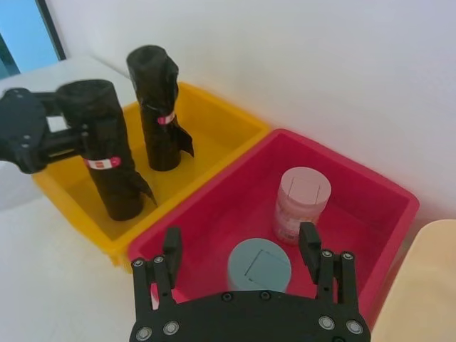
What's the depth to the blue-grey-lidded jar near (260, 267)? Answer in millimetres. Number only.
211
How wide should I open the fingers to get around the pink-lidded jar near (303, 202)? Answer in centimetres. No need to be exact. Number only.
5
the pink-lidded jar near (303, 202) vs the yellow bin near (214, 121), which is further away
yellow bin
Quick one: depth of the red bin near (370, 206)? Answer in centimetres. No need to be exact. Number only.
32
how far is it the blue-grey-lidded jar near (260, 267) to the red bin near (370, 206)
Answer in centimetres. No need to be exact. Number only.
18
